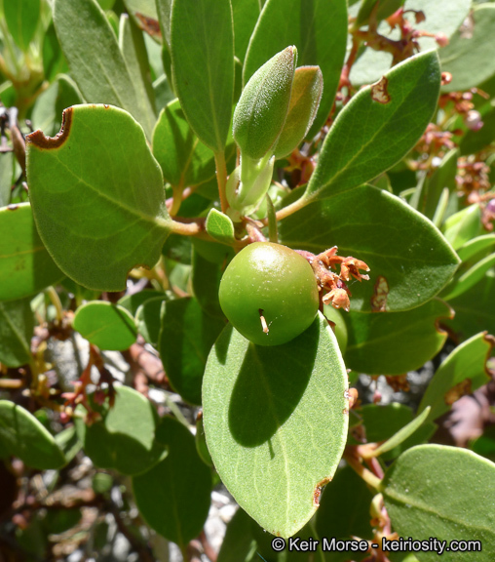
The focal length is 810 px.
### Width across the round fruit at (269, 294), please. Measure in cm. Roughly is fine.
~1 cm

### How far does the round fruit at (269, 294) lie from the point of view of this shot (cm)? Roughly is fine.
~8 cm

